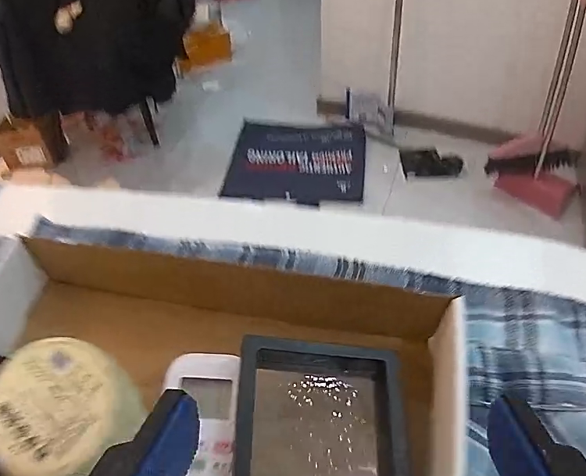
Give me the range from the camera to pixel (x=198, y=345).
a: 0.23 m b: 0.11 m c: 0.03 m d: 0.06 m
a
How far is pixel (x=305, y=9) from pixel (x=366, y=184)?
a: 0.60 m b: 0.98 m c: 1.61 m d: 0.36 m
c
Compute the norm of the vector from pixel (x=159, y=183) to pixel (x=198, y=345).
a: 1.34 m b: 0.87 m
a
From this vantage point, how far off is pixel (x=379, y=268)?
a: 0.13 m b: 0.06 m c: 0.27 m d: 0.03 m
c
